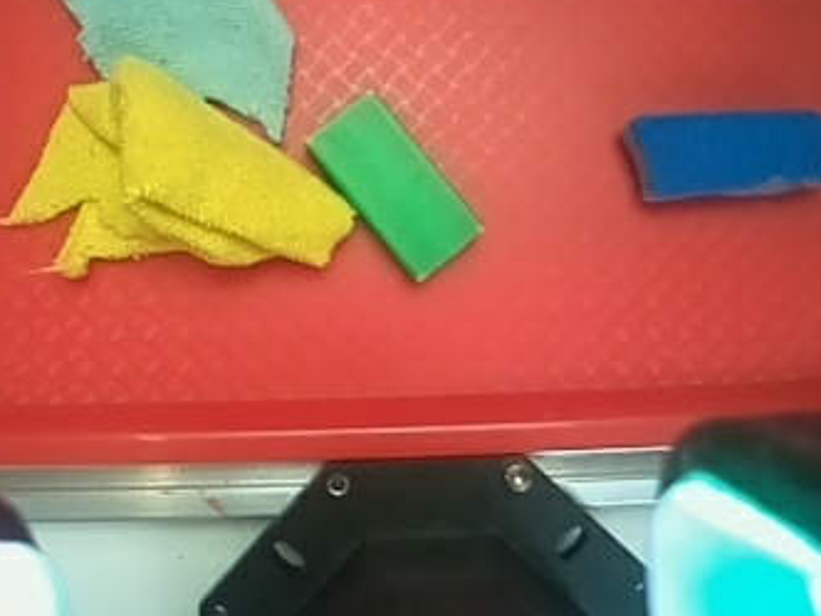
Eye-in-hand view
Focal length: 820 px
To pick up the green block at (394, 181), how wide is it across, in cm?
2.8 cm
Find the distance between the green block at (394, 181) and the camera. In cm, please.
26.7 cm
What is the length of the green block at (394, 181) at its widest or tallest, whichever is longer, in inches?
2.4 in
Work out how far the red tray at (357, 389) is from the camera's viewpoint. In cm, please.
27.8 cm
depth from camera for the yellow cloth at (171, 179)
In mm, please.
239 mm
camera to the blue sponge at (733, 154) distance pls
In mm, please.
277 mm
